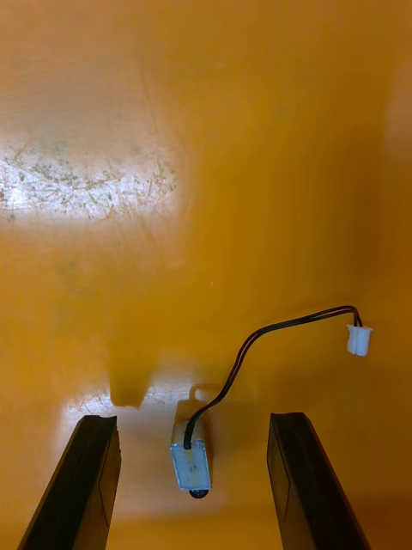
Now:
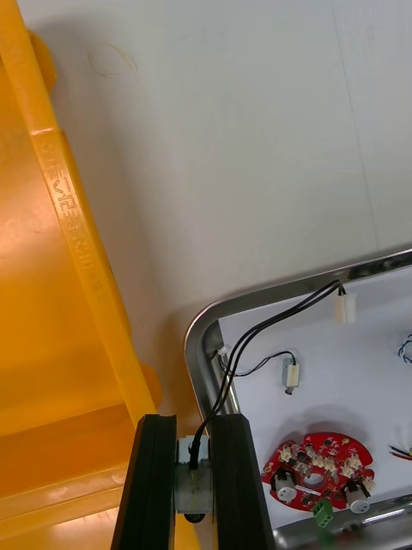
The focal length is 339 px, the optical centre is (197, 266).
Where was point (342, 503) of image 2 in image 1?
out of view
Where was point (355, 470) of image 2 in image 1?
out of view
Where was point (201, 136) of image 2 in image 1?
out of view
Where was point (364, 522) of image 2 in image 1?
out of view
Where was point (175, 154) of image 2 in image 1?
out of view
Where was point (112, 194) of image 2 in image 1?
out of view
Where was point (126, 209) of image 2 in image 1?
out of view
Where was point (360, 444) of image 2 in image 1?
out of view
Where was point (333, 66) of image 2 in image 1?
out of view
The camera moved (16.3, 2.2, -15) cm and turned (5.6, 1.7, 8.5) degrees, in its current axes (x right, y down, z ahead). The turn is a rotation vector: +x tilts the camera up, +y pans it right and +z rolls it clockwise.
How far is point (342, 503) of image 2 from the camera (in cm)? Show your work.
Match in image 1: out of view, so can't triangulate
Depth ≈ 29.3 cm
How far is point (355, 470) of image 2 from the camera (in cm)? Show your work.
Match in image 1: out of view, so can't triangulate
Depth ≈ 27.9 cm
